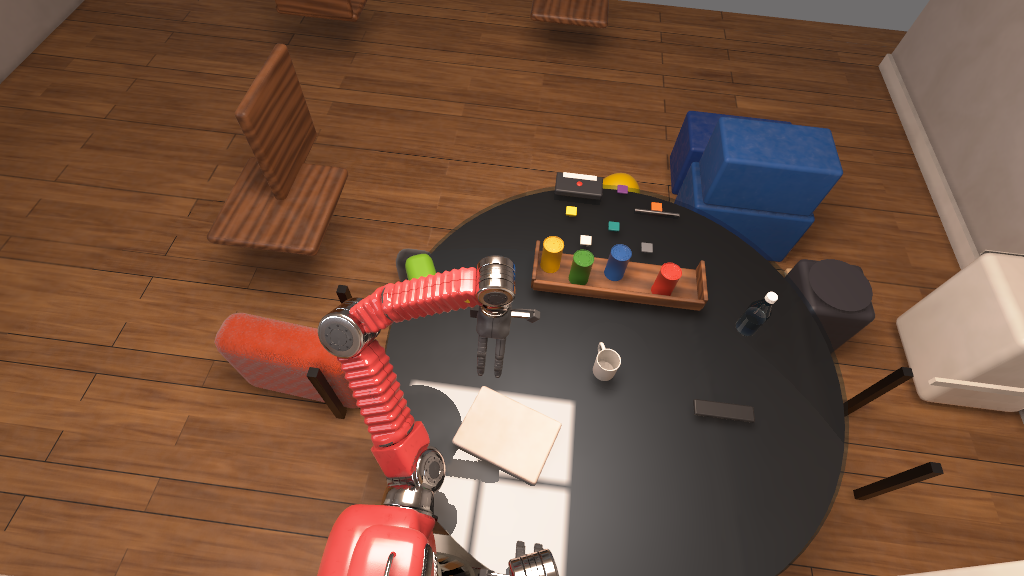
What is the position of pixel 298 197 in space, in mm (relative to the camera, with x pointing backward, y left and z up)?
(-2302, 921, 391)

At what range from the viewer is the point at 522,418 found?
153.6cm

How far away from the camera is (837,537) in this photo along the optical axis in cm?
213.6

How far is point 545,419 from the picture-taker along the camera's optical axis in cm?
153.7

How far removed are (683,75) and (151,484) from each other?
12.487 ft

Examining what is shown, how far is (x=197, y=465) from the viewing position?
218.0 centimetres

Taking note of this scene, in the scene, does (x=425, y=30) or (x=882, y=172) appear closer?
(x=882, y=172)

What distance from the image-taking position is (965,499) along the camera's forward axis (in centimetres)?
223.7

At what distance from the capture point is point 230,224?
2208mm

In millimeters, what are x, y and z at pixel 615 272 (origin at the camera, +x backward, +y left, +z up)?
(-1767, -343, 51)

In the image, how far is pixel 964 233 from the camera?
9.504 feet

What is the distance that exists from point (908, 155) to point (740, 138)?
1761mm

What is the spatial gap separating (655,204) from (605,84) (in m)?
1.915

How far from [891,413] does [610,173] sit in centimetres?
184.8

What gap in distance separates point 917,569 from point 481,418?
1906mm

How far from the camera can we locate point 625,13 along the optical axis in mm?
4081

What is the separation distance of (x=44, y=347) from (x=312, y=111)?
1873 mm

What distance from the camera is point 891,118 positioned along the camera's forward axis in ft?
11.635

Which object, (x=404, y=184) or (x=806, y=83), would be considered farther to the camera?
(x=806, y=83)

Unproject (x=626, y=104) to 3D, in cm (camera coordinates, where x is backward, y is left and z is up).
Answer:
(-350.8, -75.3, 120.7)

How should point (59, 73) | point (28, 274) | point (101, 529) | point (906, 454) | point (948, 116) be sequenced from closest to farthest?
point (101, 529), point (906, 454), point (28, 274), point (948, 116), point (59, 73)

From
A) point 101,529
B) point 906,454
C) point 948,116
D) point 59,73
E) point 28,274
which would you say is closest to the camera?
point 101,529

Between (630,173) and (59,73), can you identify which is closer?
(630,173)
